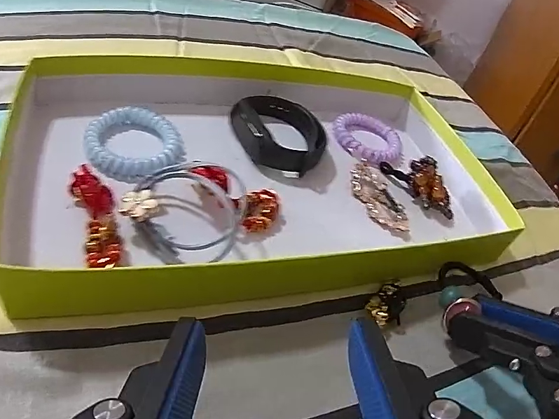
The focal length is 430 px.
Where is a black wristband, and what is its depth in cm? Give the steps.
Position in the image: (251, 132)
Edges: (230, 118), (324, 149)
Span in the image = √((324 − 230)² + (149 − 118)²) = 99 px
True span ≈ 5.9 cm
Distance from the camera = focal length × true span ÷ span in the image = 430 × 5.9 ÷ 99 = 25.6 cm
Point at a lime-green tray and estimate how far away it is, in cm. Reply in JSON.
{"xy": [30, 290], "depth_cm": 13.3}
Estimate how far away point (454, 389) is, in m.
0.182
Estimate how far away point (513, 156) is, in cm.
37.4
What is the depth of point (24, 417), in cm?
12.0
